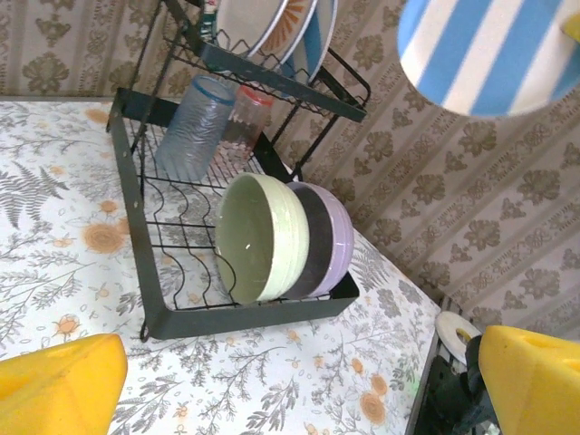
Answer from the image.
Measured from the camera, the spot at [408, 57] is 40.1 centimeters away.
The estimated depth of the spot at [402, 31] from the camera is 40.6 centimeters.
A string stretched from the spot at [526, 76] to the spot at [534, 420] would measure 39.1 centimeters.
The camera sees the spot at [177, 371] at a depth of 35.8 centimeters.
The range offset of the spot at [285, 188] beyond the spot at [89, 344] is 31.1 centimeters.
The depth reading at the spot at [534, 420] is 7.3 centimeters.
